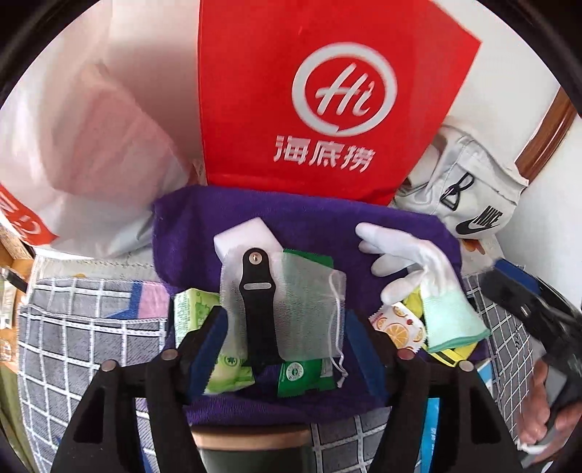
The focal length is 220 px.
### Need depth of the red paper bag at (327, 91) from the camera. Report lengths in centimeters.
13.4 cm

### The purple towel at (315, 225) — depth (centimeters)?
24.3 cm

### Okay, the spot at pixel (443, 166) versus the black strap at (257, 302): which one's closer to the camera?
The black strap at (257, 302)

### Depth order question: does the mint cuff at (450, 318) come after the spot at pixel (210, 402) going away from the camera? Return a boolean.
True

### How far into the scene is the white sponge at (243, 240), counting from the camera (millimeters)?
195 mm

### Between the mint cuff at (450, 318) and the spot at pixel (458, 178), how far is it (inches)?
7.6 in

